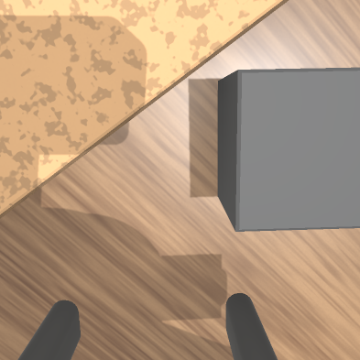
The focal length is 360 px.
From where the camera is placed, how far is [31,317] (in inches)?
6.26

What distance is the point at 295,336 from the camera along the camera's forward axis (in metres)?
0.164

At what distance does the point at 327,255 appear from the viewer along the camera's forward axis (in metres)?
0.156

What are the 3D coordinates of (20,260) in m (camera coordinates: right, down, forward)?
(-0.068, 0.035, 0.154)

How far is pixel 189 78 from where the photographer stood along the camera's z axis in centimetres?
14.0

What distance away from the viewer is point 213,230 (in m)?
0.153

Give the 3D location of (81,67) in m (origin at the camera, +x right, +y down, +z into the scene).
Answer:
(-0.030, -0.034, 0.110)

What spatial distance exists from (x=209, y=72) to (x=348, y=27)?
55mm

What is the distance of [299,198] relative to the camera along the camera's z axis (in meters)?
0.103

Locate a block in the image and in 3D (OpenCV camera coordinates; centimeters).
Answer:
[308, 146], at (3.6, -0.9, 10.1)

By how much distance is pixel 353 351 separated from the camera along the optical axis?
166 millimetres

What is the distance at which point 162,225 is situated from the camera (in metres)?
0.152
